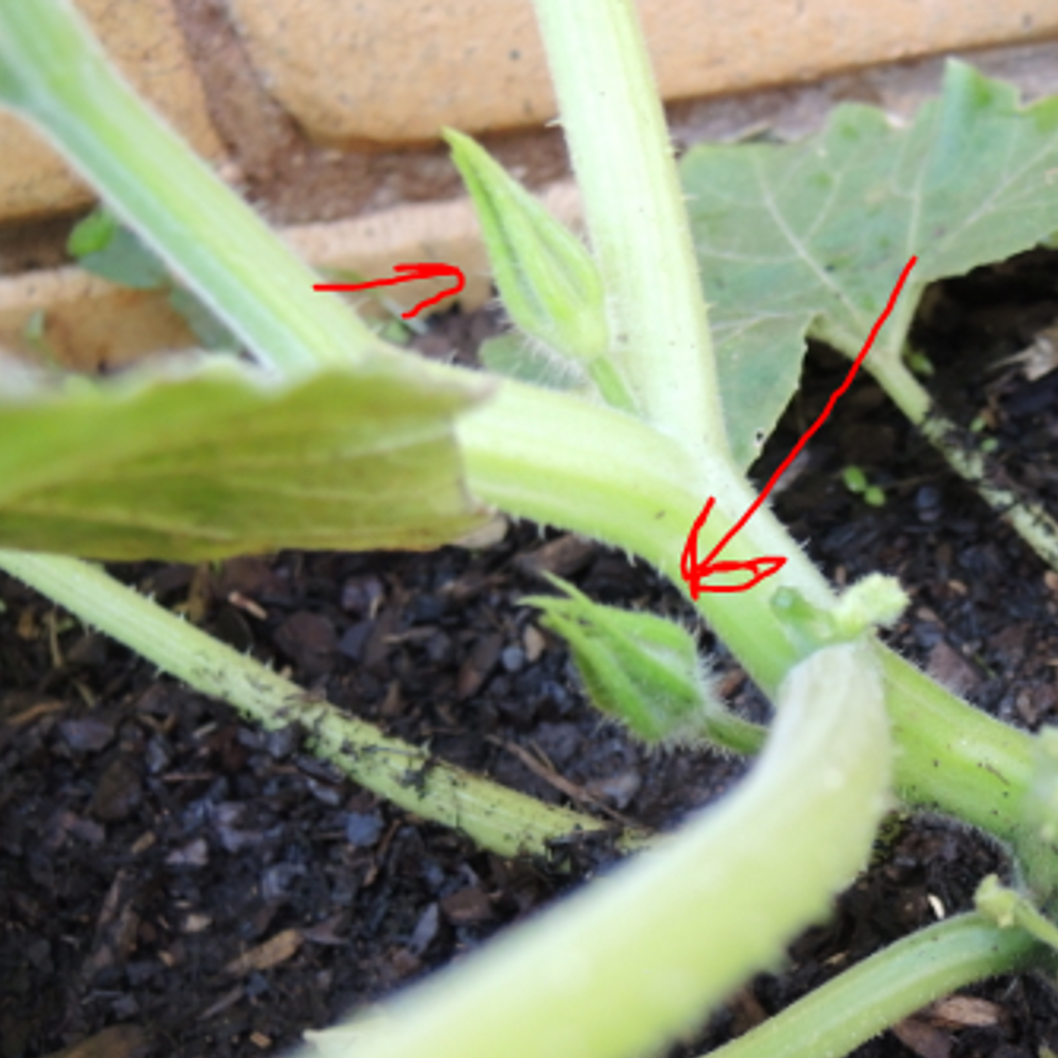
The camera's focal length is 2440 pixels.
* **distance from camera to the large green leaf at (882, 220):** 54cm
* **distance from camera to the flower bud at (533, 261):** 38cm
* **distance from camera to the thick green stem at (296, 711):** 48cm
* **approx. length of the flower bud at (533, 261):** 4cm
